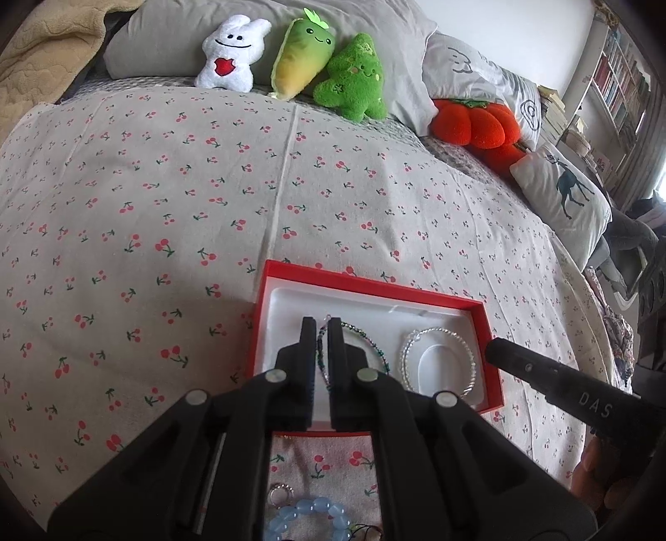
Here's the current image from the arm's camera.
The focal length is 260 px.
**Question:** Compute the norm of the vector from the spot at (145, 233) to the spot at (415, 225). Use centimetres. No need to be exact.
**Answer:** 29

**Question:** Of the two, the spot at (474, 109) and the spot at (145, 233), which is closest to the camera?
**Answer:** spot at (145, 233)

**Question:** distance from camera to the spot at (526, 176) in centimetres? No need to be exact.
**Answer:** 56

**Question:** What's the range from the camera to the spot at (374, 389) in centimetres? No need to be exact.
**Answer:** 7

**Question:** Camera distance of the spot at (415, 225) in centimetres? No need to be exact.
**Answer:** 30

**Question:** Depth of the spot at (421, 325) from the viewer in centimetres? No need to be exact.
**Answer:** 17

